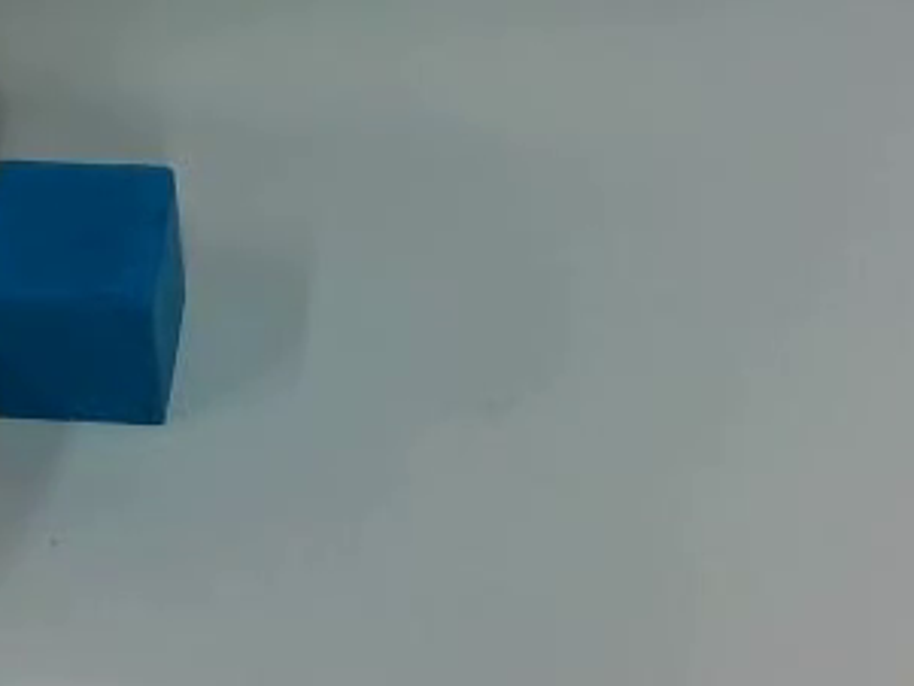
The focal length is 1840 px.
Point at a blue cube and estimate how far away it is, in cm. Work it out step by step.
Position in the image: (74, 286)
Endpoints: (67, 419), (76, 164)
Size in the image = sqrt((76 - 67)^2 + (419 - 164)^2) = 255 px
Actual size: about 6.8 cm
Distance = focal length * actual size / size in the image = 1840 * 6.8 / 255 = 49.1 cm
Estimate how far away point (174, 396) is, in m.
0.501
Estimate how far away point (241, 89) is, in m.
0.577
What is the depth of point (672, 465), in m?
0.479
